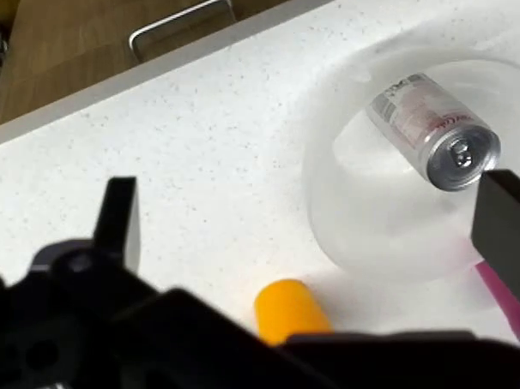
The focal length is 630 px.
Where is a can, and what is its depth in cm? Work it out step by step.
Pixel: (429, 125)
Opposite edges: (405, 158), (464, 105)
Size in the image = √((464 − 405)² + (158 − 105)²) = 79 px
True size ≈ 5.3 cm
Distance from the camera = focal length × true size / size in the image = 630 × 5.3 / 79 = 42.3 cm
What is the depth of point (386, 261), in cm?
52.2
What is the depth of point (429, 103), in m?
0.448
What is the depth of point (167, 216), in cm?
54.9
